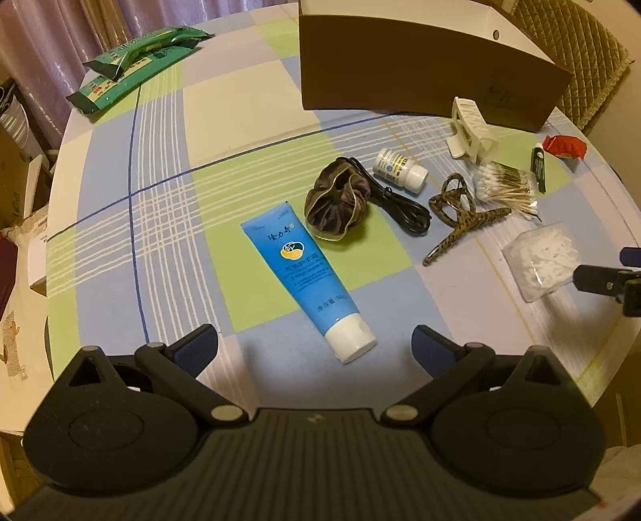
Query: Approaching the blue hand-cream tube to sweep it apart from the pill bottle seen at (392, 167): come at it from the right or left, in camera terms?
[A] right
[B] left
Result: [A] right
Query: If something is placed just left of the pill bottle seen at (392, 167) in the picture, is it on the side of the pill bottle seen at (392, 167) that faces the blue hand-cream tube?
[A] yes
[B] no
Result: [A] yes
